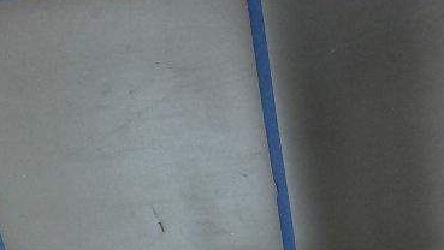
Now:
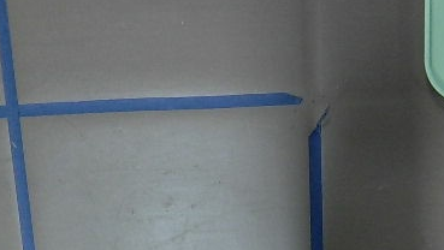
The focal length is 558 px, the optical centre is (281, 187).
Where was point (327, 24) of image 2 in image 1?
out of view
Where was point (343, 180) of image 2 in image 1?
[291, 46]
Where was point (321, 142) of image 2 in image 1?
[261, 4]
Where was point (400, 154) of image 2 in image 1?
[350, 9]
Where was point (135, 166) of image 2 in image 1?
[63, 54]
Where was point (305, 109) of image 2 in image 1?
out of view
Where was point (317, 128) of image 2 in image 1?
out of view
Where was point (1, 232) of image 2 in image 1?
out of view
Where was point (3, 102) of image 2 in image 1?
out of view
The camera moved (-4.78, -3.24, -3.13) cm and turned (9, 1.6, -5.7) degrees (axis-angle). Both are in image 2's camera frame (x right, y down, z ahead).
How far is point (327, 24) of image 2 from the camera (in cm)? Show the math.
In image 1: out of view, so can't triangulate
Depth by eye ≈ 43.5 cm
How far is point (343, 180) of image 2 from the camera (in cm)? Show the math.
In image 1: (291, 46)
Lens distortion: small
With the camera's turn undone = (291, 46) rotated by (-9, -1.6, 5.7) degrees = (285, 137)
Shift in x = 285 − 343 = -58 px
Pixels from centre = 285 − 281 = 4 px
Depth = (focal length × move right − pixels from centre × move ahead) ÷ shift = (558 × (-4.78) − 4 × (-3.13)) ÷ (-58) = (-2667.24 − (-12.52)) ÷ (-58) = -2654.72 ÷ (-58) = 45.8 cm
